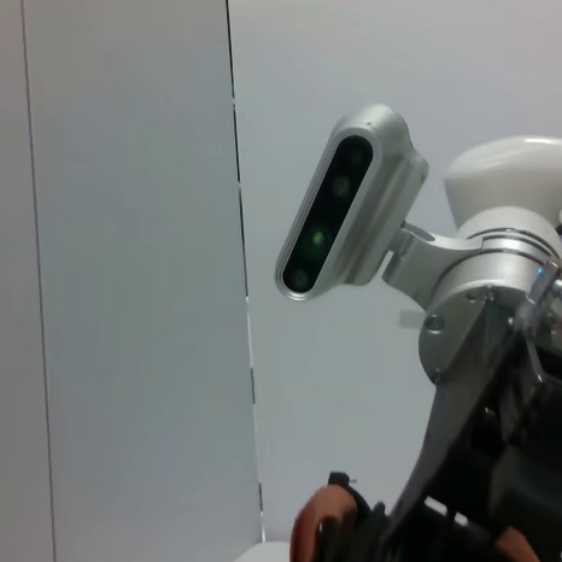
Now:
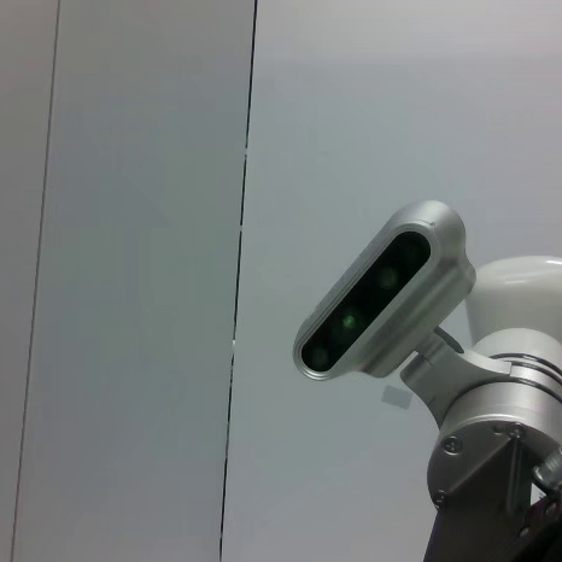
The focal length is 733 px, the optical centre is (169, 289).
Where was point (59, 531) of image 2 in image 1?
[96, 485]
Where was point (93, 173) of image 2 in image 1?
[78, 138]
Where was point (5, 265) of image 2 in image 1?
[4, 238]
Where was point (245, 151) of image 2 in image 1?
[232, 101]
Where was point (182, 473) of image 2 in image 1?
[211, 420]
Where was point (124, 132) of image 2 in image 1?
[104, 94]
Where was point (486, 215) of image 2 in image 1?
[477, 124]
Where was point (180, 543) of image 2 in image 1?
[218, 487]
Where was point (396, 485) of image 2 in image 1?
[422, 403]
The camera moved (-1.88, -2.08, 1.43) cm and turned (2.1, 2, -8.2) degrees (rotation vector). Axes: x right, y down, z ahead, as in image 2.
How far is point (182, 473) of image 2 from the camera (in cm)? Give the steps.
Match in image 1: (211, 420)
Lens distortion: small
Without the rotation = (211, 420) rotated by (-2.1, -2, 8.2) degrees = (165, 451)
Disparity in y = 451 - 473 = -22 px
Pixels from centre = 451 - 289 = 162 px
Depth = (focal length · move down - pixels from centre · move ahead) / disparity = (733 · (-2.08) - 162 · 1.43) / (-22) = (-1524.64 - 231.66) / (-22) = -1756.3 / (-22) = 79.8 cm
